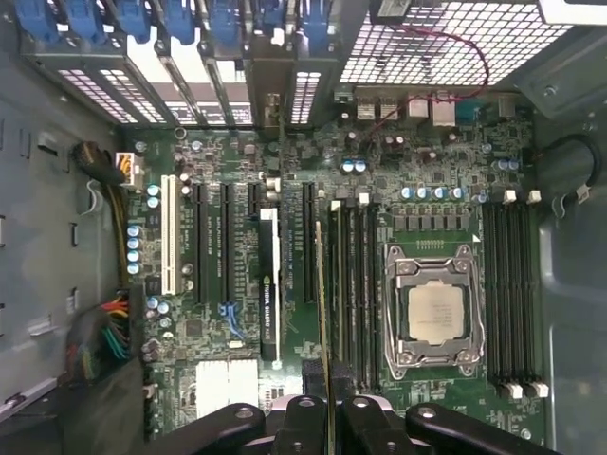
Q: Pushing the expansion card at (269, 283) away from the silver processor: right or left, camera view?
A: left
Q: Of two statements, 'the silver processor is left of the centre' and 'the silver processor is right of the centre', which is false, the second or the first?
A: the first
